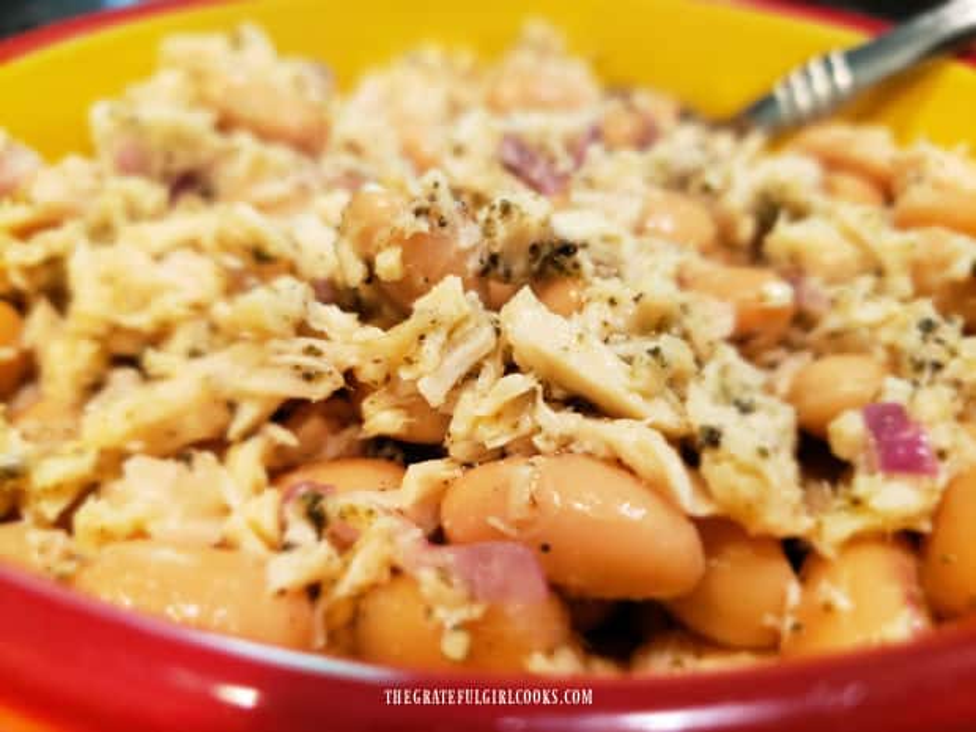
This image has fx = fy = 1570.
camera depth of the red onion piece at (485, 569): 96 millimetres.
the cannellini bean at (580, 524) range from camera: 95 millimetres.
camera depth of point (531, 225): 109 millimetres.
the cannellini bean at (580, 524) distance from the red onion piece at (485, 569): 7 millimetres.
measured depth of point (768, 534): 101 millimetres.
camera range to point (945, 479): 104 millimetres.
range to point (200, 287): 122 millimetres.
